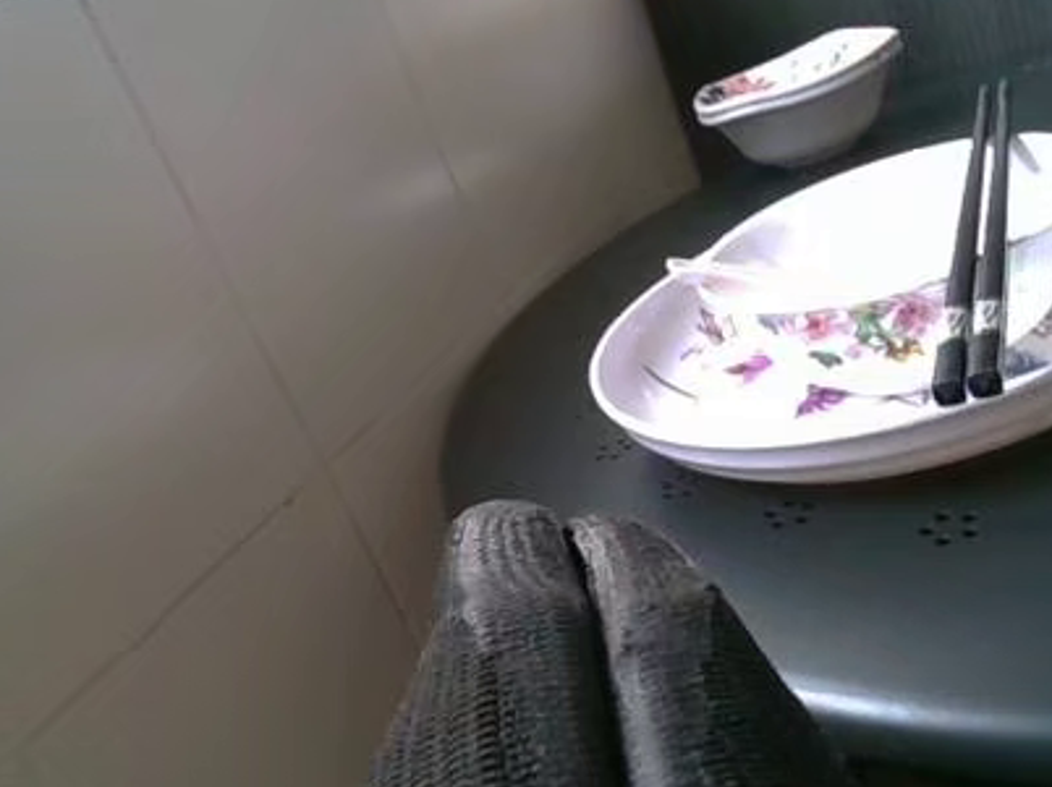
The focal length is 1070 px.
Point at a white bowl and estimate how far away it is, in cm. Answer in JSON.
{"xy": [804, 103], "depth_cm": 64.8}
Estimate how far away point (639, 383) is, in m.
0.42
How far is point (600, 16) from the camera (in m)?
0.80
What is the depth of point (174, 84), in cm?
45.6
